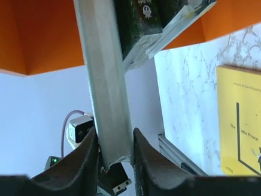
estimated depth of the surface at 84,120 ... 43.6 cm
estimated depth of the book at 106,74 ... 12.1 cm
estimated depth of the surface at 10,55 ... 30.2 cm
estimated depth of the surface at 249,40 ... 35.2 cm
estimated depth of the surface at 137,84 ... 86.2 cm
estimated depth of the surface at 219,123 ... 45.2 cm
